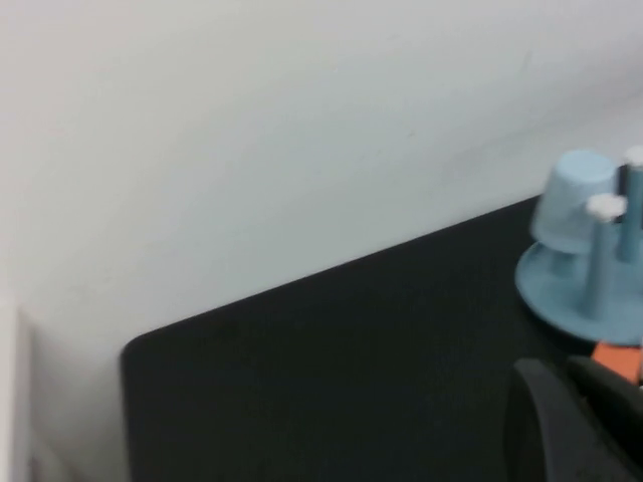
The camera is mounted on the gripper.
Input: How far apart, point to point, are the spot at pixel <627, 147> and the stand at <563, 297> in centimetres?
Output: 30.3 cm
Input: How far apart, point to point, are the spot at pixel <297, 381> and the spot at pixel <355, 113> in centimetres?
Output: 27.7 cm
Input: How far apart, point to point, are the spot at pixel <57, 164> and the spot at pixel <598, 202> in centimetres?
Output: 49.1 cm
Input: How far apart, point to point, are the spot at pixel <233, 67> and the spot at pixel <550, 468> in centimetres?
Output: 52.9 cm
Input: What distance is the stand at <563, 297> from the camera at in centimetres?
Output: 63.1 cm
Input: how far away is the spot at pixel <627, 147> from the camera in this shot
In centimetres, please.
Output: 81.4 cm
